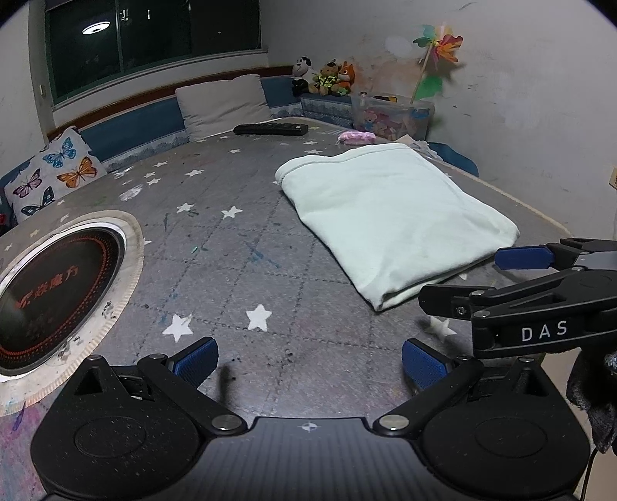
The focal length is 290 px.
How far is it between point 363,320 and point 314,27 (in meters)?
2.375

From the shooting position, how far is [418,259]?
0.656 ft

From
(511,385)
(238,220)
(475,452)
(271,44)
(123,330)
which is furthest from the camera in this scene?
(271,44)

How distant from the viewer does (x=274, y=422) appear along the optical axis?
2.39 inches

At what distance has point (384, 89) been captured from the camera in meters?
1.508

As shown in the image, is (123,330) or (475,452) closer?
(475,452)

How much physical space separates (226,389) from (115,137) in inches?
73.79

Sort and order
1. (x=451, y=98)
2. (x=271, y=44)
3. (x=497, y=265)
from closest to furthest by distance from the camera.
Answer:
(x=497, y=265) < (x=451, y=98) < (x=271, y=44)

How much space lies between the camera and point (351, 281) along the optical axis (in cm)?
21.5

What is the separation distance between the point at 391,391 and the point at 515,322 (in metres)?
0.083

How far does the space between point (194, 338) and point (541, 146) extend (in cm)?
152.1

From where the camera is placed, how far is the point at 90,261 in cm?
25.4

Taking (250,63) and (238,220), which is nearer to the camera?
(238,220)

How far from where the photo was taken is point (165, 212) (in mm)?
311

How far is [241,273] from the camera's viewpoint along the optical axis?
0.225 m

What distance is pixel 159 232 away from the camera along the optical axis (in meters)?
0.278

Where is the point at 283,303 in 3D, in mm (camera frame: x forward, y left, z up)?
(201, 19, -23)

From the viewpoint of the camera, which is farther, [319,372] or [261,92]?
[261,92]

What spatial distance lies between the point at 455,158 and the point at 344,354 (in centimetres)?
141.5

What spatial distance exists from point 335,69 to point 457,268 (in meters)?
2.012

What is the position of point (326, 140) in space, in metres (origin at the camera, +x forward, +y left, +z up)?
(0.492, -0.029, 0.240)

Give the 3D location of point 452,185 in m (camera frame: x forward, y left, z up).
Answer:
(0.287, -0.161, 0.097)

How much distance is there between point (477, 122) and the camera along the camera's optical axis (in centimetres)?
115.7
